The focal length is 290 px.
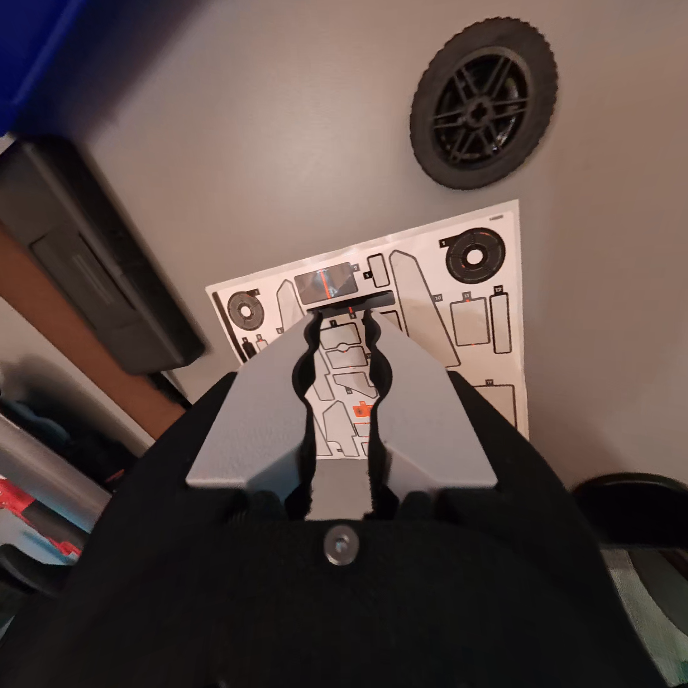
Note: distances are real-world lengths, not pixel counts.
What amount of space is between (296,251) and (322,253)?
0.045 feet

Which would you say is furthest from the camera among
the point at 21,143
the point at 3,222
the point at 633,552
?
the point at 633,552

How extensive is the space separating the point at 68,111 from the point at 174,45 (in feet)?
0.23

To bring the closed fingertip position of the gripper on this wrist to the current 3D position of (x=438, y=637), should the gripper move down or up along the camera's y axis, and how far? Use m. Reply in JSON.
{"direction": "down", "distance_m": 0.056}

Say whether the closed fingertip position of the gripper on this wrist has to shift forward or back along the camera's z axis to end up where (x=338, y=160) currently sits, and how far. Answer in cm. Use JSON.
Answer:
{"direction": "back", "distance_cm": 3.1}

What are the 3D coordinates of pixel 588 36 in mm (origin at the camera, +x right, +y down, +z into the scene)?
(74, -93, 87)

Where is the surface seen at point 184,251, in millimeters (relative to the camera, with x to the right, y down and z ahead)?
(-90, -52, 162)

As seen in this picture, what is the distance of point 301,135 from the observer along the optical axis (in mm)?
119

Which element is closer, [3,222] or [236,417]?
[236,417]

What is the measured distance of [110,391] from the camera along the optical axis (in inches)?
7.78

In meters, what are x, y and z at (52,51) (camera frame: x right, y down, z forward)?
(-0.104, -0.104, 0.103)

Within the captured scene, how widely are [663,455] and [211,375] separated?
0.889ft

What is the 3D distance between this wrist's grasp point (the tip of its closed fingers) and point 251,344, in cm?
6.9

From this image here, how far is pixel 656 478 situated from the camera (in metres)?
0.16

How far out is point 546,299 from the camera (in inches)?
5.00

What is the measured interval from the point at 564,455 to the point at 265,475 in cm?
18.0

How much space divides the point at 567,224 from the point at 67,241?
23.6 centimetres

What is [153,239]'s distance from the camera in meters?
0.16

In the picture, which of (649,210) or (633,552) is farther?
(633,552)

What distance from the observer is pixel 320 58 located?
0.345ft

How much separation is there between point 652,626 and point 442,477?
5.996ft

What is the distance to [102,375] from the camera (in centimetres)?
19.5

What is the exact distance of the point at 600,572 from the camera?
4.9 cm

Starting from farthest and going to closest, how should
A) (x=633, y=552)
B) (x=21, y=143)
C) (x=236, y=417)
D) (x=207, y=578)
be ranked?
(x=633, y=552)
(x=21, y=143)
(x=236, y=417)
(x=207, y=578)

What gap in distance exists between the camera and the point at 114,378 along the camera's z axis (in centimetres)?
20.0

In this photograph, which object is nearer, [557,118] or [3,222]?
[557,118]

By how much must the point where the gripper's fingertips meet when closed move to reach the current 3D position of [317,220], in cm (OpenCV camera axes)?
(-1.2, -4.2, -1.7)
